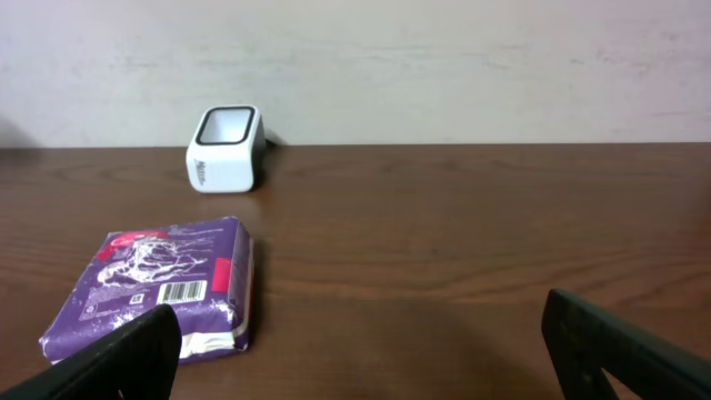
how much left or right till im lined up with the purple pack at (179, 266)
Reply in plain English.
Laterally, the purple pack at (179, 266) lies away from the gripper tips by 13.6 cm left.

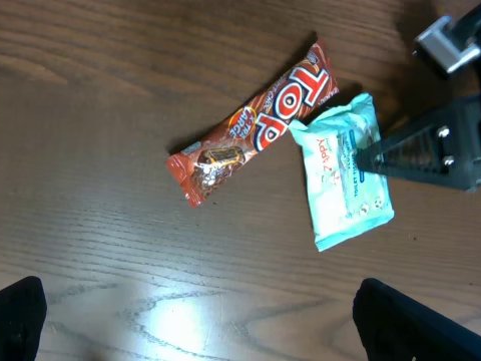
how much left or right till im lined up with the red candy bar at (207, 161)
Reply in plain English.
Laterally, the red candy bar at (207, 161) lies away from the gripper tips by 0.9 cm right.

